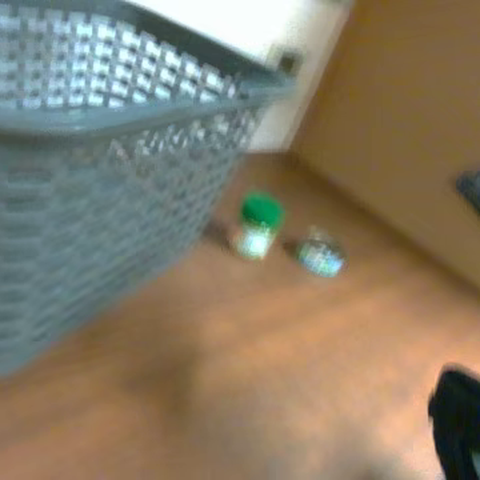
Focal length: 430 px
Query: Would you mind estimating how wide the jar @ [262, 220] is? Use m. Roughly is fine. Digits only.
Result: 0.06
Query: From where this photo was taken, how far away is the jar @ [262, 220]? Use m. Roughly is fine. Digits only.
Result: 0.65
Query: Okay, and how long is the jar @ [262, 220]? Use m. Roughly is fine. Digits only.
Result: 0.10
